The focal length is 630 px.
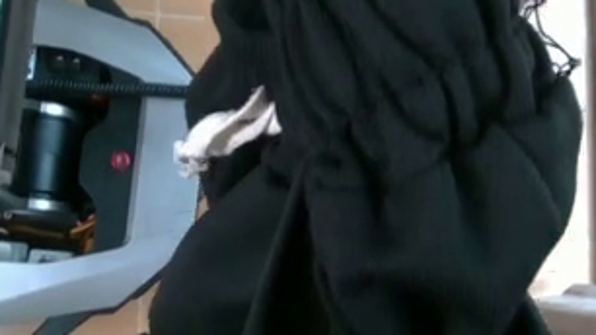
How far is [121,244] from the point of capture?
0.97 m

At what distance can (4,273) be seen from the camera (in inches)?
35.41

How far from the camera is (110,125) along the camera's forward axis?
993mm

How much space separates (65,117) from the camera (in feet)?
3.25

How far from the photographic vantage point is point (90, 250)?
37.92 inches

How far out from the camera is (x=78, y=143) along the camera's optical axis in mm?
997

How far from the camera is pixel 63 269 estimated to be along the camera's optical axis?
926mm

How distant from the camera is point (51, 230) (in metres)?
1.02

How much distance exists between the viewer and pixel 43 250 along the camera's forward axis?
101.3 centimetres

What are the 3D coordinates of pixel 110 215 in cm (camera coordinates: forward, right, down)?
(97.4, -28.6, 7.4)
